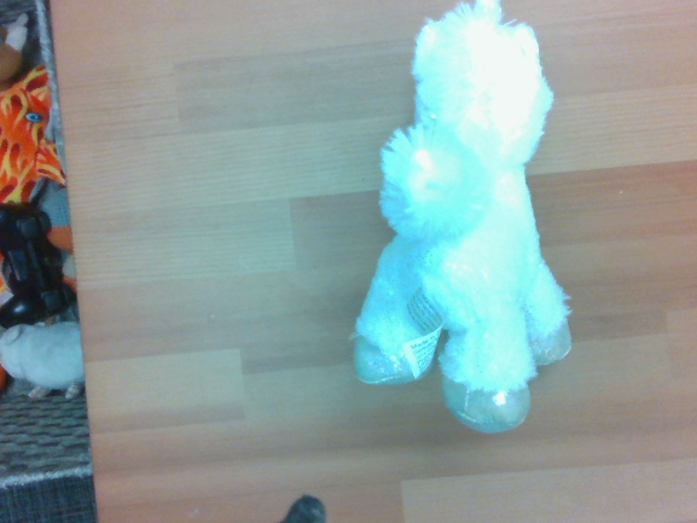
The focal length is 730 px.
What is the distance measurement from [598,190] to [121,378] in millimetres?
287

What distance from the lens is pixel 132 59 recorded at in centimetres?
41.6

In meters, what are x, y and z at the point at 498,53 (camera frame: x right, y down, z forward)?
(0.066, -0.091, 0.322)

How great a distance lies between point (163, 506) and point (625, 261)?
29.1 cm

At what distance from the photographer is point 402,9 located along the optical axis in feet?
1.356

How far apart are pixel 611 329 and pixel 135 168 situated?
0.282 metres

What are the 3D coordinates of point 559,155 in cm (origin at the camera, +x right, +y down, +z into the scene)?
(11.9, -6.0, 41.3)

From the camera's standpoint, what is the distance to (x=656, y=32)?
1.353 ft

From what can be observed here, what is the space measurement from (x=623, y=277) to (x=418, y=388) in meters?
0.131

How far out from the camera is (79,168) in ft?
1.364

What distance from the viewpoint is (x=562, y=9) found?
413 mm

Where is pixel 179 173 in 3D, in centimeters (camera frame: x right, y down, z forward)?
(-9.6, -5.0, 41.5)

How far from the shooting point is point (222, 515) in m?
0.410

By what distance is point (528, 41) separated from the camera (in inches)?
13.04

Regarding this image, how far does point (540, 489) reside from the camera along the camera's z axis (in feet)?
1.342

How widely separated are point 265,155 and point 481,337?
0.549 ft

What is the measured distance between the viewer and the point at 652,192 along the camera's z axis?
0.412 m

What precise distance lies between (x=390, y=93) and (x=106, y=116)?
0.161 meters
